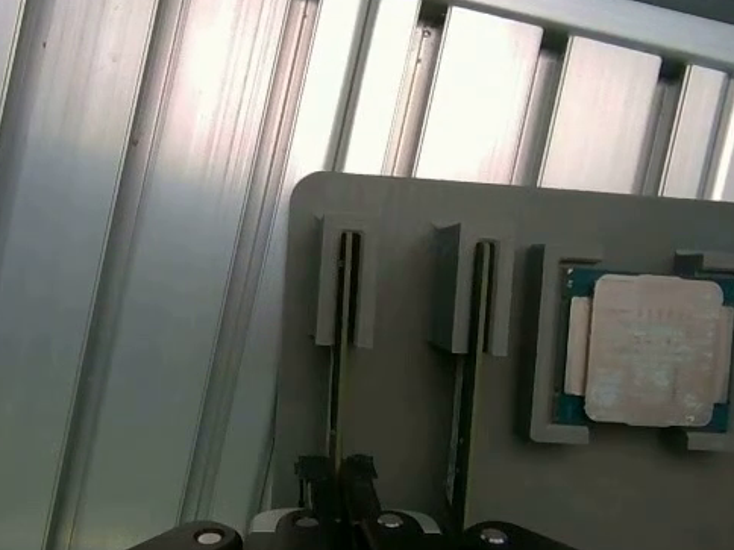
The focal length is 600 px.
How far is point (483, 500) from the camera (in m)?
0.181
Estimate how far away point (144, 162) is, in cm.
18.5
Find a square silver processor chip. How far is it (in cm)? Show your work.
Position in the image: (658, 326)
Endpoints: (651, 426), (665, 275)
Span in the image = sqrt((665 - 651)**2 + (426 - 275)**2) = 152 px
True span ~ 4.3 cm
Distance = focal length * true span / span in the image = 600 * 4.3 / 152 = 17.0 cm
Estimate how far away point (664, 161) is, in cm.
19.1
